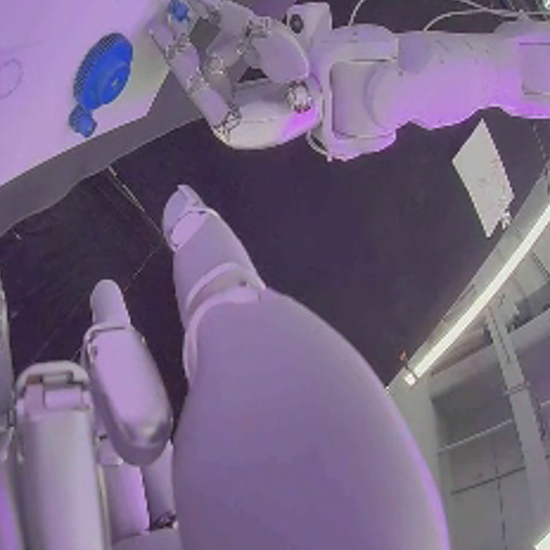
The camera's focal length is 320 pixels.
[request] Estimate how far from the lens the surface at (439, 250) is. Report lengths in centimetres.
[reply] The surface at (439, 250) sits about 109.2 centimetres away.
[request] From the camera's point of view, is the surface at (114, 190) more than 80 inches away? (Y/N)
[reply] N
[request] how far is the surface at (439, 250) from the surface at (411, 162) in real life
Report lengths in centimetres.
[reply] Looks like 26.9 centimetres.
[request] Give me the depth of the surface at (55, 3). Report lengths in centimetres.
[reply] Depth: 14.4 centimetres.
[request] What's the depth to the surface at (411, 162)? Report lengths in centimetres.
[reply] 100.9 centimetres, roughly.
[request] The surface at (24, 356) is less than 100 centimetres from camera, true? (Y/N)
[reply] Y
